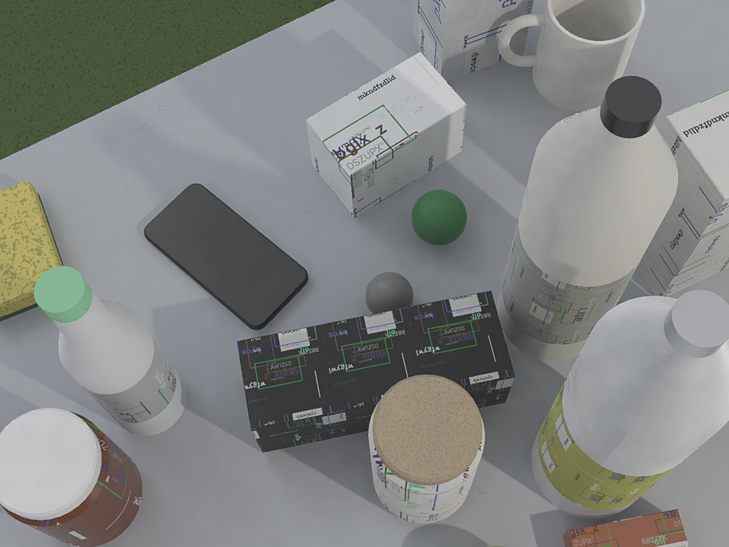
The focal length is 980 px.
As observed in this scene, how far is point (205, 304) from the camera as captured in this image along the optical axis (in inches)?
32.44

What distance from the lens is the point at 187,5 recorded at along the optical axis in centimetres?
178.6

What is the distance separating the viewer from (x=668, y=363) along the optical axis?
498 mm

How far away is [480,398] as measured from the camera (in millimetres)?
755

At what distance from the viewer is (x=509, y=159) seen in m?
0.871

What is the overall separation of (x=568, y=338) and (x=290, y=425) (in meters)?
0.220

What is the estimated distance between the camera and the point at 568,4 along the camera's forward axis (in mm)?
867

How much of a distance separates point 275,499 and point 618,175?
1.221ft

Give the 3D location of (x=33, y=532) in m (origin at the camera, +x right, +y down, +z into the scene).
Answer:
(-0.254, 0.199, 0.752)

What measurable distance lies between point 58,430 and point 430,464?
25.1cm

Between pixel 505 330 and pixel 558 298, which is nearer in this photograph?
pixel 558 298

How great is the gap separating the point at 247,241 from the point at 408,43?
25.2 centimetres

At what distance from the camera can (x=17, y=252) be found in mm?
819

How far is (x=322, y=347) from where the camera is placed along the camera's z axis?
0.731 m

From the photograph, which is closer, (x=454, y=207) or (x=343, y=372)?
(x=343, y=372)

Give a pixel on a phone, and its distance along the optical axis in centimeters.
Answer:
(226, 256), 83.2 centimeters

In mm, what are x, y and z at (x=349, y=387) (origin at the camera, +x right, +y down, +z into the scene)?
(-11, 84, 718)

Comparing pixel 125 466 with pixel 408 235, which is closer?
pixel 125 466
